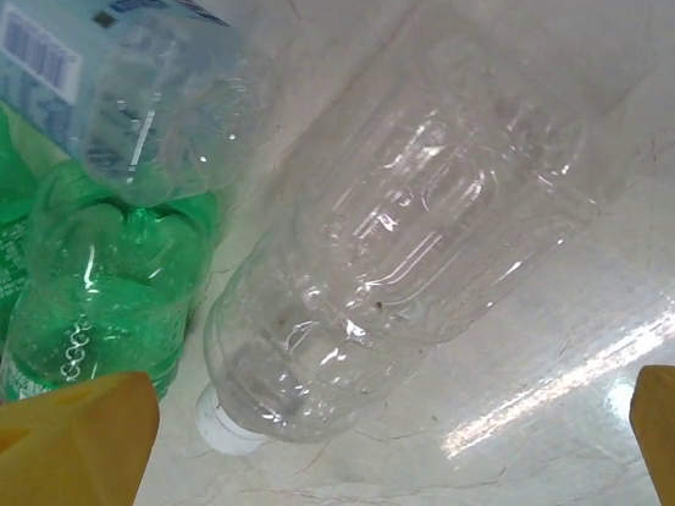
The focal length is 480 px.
The green bottle at 99,274 doesn't move. Which direction in the frame, up or down, does the blue-labelled bottle at 111,66 have to travel to reach it?
=> down
Image-frame direction for moving the blue-labelled bottle at 111,66 into line with the gripper: left or right?
=> right
if the gripper shifts left, is it moving away from the green bottle at 99,274? Answer yes or no.
=> No.
Moving the gripper 3 cm ahead, are its fingertips left short of the green bottle at 99,274? Answer yes or no.
=> Yes.
